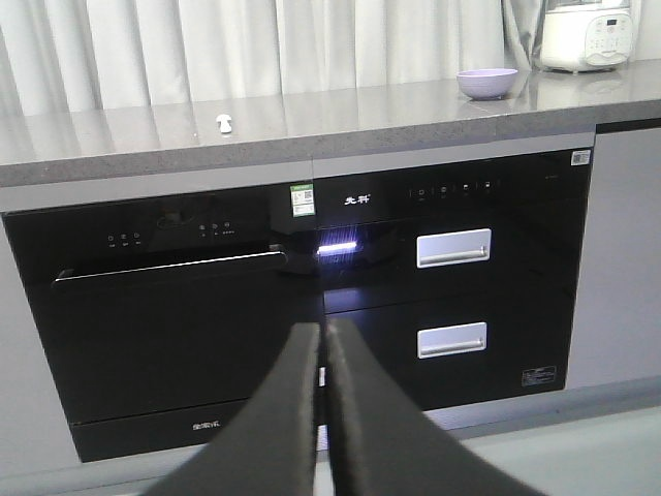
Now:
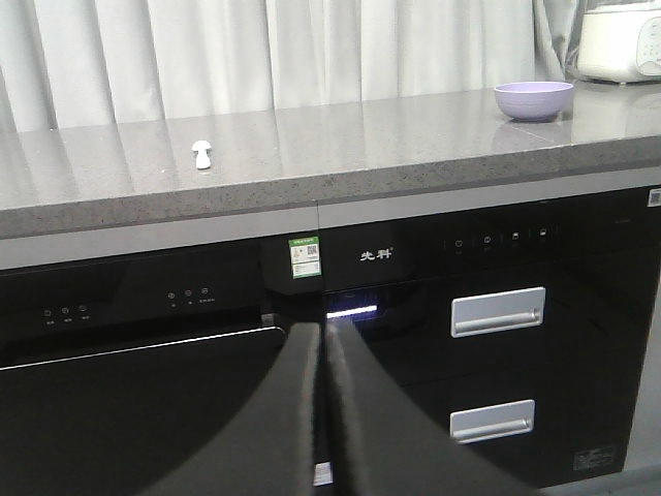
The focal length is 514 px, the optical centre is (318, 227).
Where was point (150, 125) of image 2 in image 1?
[179, 106]
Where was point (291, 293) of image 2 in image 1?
[291, 233]
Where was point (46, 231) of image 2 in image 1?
[112, 175]
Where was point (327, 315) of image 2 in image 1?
[319, 248]
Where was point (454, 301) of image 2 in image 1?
[419, 238]
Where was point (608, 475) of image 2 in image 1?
[552, 393]
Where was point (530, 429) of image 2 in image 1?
[483, 347]
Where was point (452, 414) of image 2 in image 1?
[420, 332]
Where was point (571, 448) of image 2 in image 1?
[520, 367]
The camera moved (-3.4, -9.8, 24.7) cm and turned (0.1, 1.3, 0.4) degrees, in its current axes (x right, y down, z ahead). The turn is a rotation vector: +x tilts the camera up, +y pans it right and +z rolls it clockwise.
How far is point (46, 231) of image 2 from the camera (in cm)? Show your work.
In image 1: (112, 175)
Lens distortion: small
Corrected for the turn = (112, 175) rotated by (-0.1, -1.3, -0.4) degrees = (98, 177)
Disparity in y = 177 - 231 = -54 px
Pixels from centre = 177 - 227 = -50 px
Depth = (focal length * move down - pixels from centre * move ahead) / disparity = (514 * (-9.8) - (-50) * 24.7) / (-54) = (-5037.2 - (-1235)) / (-54) = -3802.2 / (-54) = 70.4 cm
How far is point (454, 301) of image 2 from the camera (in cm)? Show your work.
In image 1: (419, 238)
Lens distortion: small
Corrected for the turn = (419, 238) rotated by (-0.1, -1.3, -0.4) degrees = (407, 238)
Disparity in y = 238 - 301 = -63 px
Pixels from centre = 238 - 227 = 11 px
Depth = (focal length * move down - pixels from centre * move ahead) / disparity = (514 * (-9.8) - 11 * 24.7) / (-63) = (-5037.2 - 271.7) / (-63) = -5308.9 / (-63) = 84.3 cm
